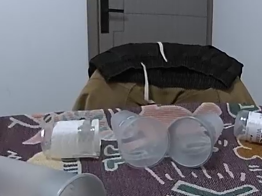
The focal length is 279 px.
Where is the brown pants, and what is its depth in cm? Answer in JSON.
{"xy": [164, 69], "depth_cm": 85.9}
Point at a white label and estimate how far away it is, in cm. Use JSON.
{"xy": [72, 138], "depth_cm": 46.7}
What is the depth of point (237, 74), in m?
0.795
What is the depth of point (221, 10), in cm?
168.9
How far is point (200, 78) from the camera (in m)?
0.833
